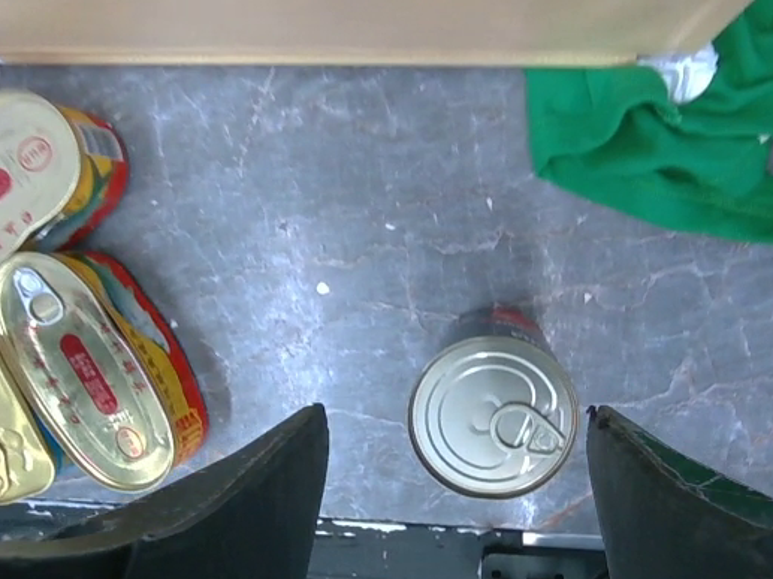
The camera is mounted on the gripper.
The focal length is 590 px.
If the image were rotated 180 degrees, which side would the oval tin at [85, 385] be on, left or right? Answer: Right
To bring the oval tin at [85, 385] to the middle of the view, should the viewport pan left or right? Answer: Left
